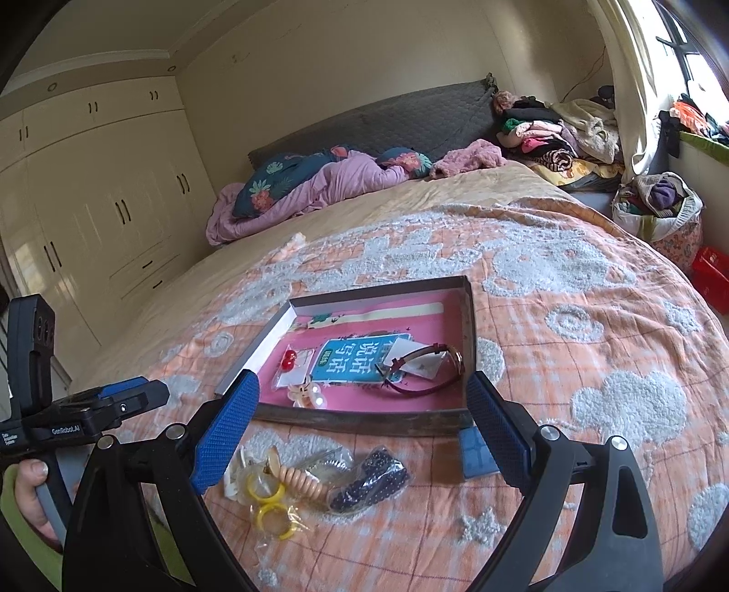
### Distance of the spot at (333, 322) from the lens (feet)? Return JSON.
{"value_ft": 1.5}

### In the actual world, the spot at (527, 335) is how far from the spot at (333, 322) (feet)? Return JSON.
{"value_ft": 0.9}

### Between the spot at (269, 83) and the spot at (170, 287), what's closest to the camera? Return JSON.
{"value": "spot at (170, 287)"}

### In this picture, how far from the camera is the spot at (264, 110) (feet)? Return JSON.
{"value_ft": 6.7}

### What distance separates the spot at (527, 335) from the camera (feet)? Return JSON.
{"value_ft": 0.9}

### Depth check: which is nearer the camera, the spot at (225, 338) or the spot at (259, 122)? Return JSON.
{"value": "spot at (225, 338)"}

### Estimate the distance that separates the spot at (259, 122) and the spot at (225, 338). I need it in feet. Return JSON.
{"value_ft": 8.1}

